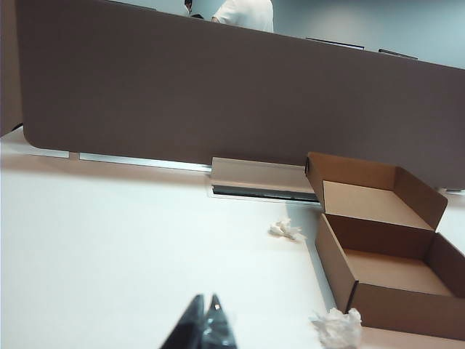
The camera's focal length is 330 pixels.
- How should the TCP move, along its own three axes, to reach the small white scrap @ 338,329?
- 12.1 centimetres to the right, 25.8 centimetres down and 18.3 centimetres forward, gripper frame.
